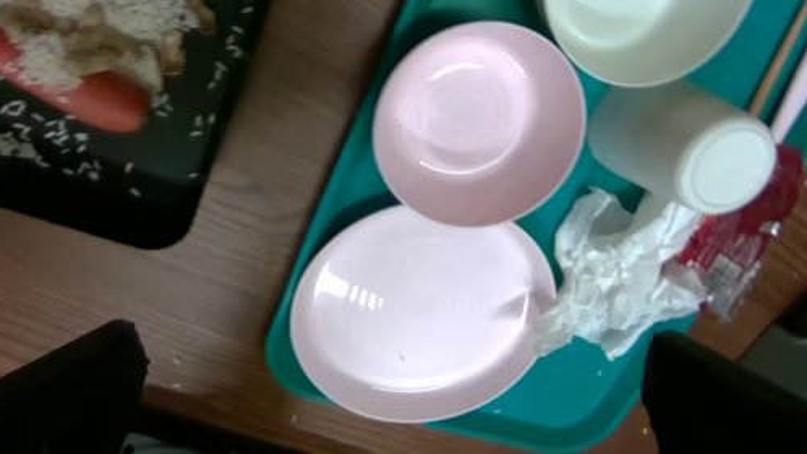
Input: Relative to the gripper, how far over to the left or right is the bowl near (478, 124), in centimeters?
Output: Close to 5.3 centimeters right.
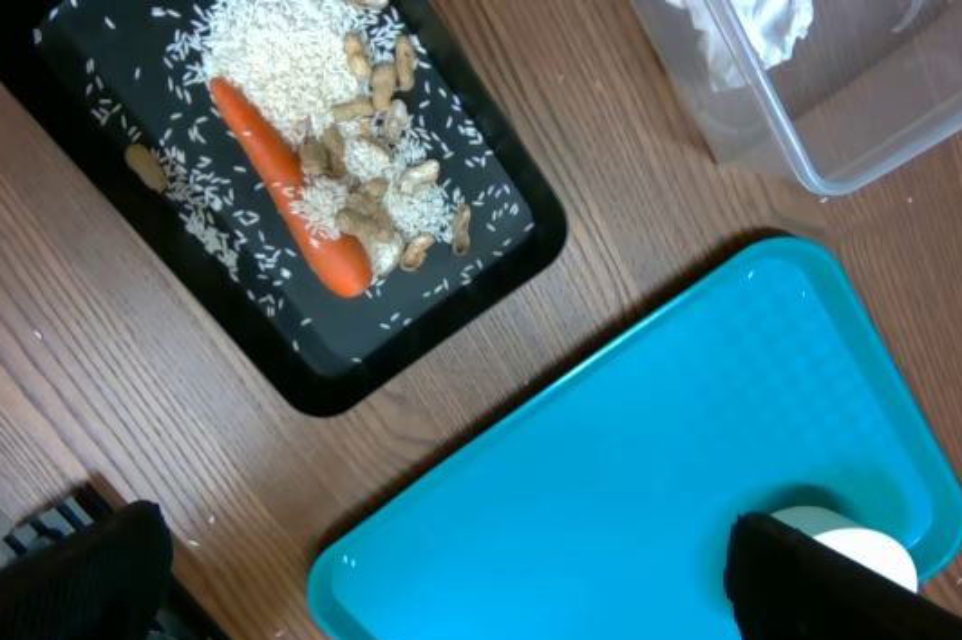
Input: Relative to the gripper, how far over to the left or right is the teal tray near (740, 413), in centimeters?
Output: Close to 19.8 centimeters right.
